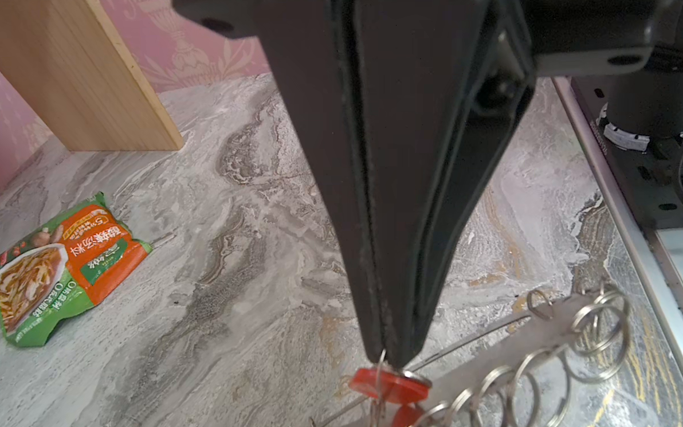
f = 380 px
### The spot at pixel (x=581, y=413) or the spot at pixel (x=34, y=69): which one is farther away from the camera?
The spot at pixel (x=34, y=69)

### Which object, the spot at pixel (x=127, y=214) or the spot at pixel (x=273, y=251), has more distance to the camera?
The spot at pixel (x=127, y=214)

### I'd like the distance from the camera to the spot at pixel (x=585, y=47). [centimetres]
8.9 centimeters

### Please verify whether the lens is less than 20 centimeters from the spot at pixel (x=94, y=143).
No

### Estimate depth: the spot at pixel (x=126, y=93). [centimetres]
46.6 centimeters

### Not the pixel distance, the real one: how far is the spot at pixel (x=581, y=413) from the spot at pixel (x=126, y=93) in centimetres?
51.0 centimeters

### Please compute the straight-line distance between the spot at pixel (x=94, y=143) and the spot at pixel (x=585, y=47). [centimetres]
59.9 centimeters

